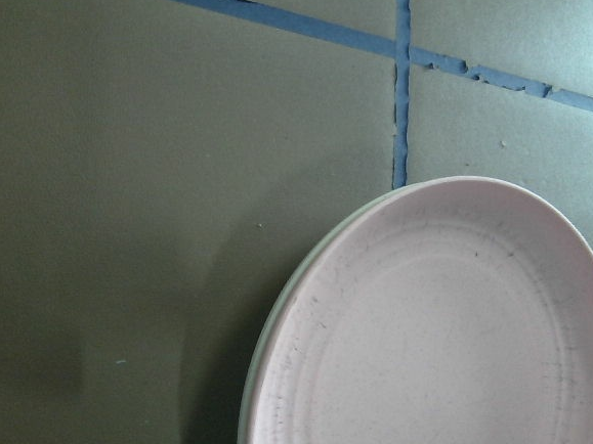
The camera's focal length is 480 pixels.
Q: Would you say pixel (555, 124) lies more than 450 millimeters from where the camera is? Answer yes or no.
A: no
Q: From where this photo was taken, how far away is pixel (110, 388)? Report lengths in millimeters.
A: I'd say 188 millimeters.
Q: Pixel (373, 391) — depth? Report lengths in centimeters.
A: Roughly 22.8 centimeters from the viewpoint.
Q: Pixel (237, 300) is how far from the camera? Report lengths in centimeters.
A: Roughly 21.3 centimeters from the viewpoint.
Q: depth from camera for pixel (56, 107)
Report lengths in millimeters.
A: Its depth is about 183 millimeters.
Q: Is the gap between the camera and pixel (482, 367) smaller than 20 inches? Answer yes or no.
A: yes
